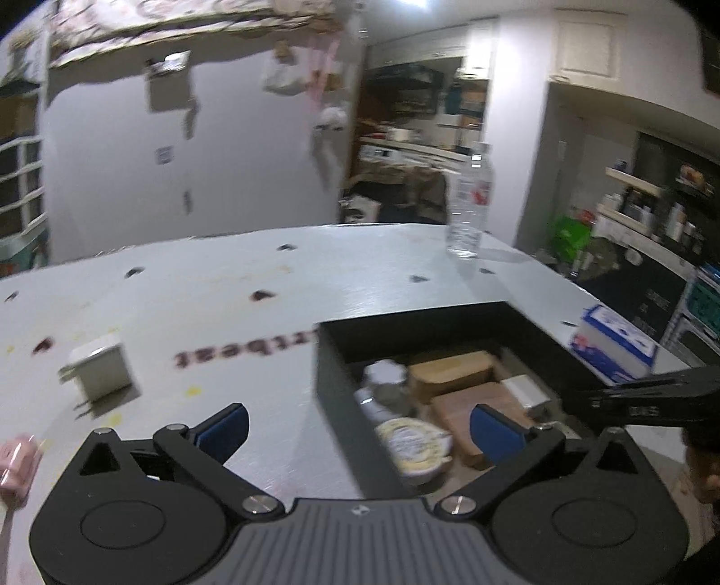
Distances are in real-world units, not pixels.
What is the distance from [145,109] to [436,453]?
1190 millimetres

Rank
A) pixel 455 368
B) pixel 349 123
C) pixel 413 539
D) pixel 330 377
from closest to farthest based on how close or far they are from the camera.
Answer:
pixel 413 539 → pixel 330 377 → pixel 455 368 → pixel 349 123

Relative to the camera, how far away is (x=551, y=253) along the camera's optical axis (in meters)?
1.783

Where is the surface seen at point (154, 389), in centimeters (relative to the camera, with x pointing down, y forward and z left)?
(5.3, 24.9, 17.7)

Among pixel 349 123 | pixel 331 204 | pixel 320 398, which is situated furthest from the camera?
pixel 331 204

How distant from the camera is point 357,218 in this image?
1.240 metres

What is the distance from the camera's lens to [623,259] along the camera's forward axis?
1.223 meters

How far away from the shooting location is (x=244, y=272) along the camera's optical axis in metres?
0.449

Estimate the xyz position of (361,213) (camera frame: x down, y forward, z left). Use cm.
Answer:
(-43.4, 122.4, -0.5)

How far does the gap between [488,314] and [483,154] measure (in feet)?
1.273

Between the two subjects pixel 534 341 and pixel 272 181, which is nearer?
pixel 534 341

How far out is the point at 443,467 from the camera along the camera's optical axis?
0.212 m

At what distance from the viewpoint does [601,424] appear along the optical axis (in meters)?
0.207

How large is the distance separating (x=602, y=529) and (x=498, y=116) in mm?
2158

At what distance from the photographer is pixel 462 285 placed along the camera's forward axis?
50.2 cm

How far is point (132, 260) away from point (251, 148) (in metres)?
0.729

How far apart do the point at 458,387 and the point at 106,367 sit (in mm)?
299

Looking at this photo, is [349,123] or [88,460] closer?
[88,460]

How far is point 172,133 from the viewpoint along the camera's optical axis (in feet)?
2.722

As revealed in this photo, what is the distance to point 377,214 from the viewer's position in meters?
1.213

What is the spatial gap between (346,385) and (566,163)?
6.960 feet

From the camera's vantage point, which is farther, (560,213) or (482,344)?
(560,213)

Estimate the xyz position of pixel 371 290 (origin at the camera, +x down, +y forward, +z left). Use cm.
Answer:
(-5.1, 44.6, -1.5)
